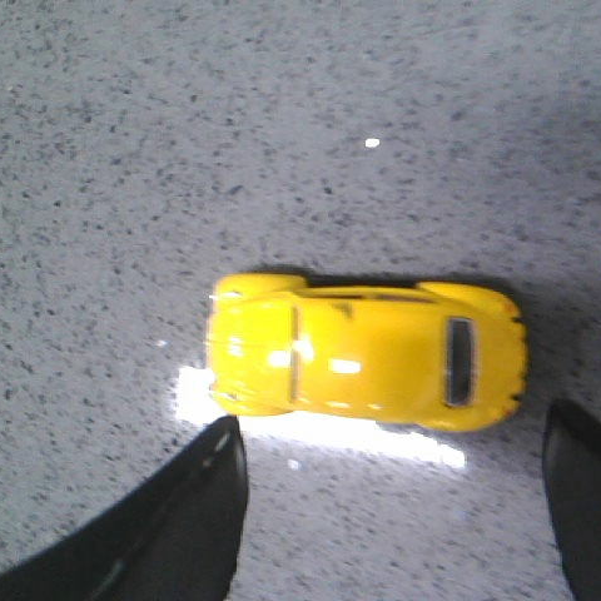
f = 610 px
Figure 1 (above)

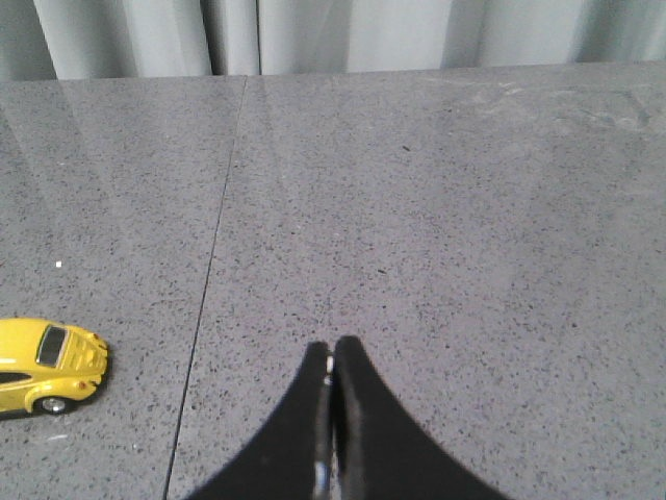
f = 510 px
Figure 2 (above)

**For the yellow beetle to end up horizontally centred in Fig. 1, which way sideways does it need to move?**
left

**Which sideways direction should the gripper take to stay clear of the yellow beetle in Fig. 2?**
right

